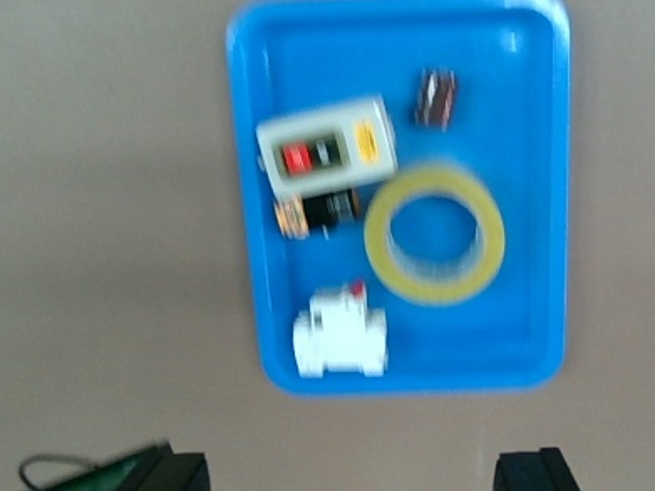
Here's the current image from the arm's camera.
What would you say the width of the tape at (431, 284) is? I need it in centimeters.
approx. 11.1 centimeters
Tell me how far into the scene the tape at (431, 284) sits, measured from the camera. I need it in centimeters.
approx. 53.1 centimeters
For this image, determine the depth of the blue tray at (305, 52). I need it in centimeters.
approx. 52.7 centimeters
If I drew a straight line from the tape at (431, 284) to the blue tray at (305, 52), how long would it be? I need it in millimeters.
approx. 214 millimeters
